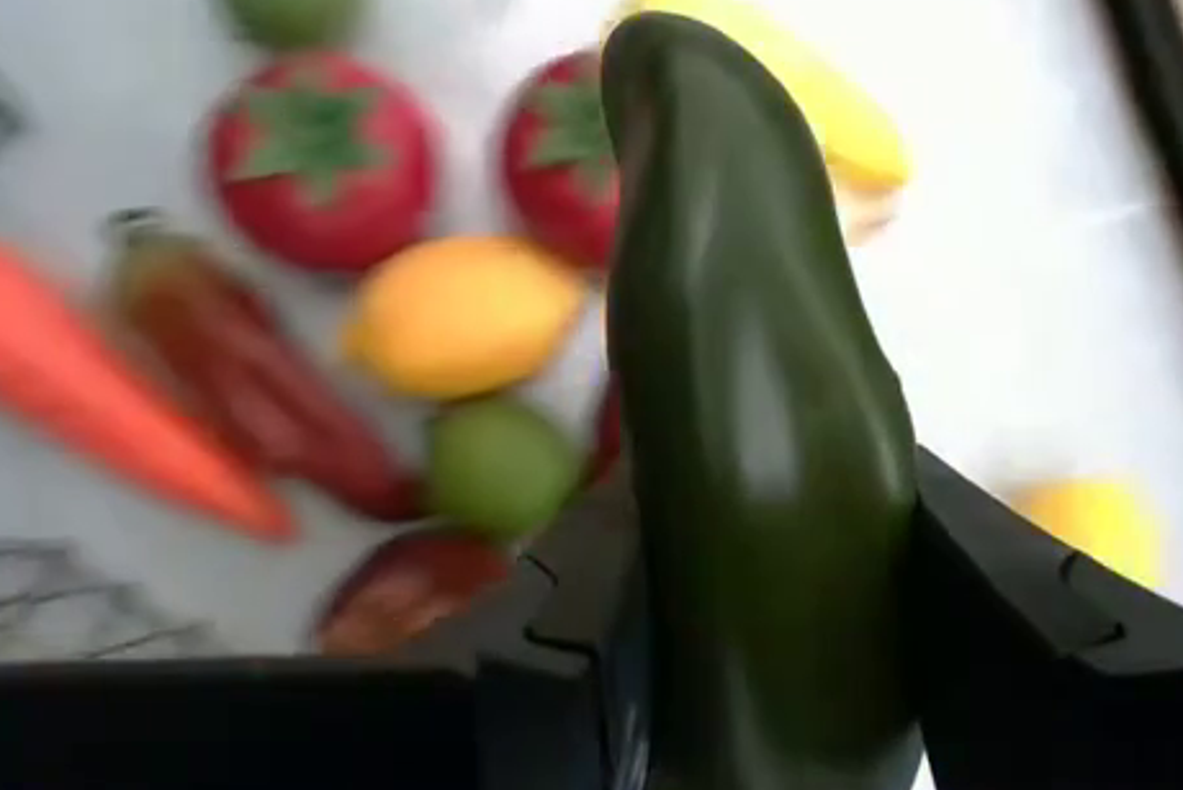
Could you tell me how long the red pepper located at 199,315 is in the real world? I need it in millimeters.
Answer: About 139 mm
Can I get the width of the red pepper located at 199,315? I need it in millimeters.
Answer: About 38 mm
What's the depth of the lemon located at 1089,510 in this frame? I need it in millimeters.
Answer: About 292 mm
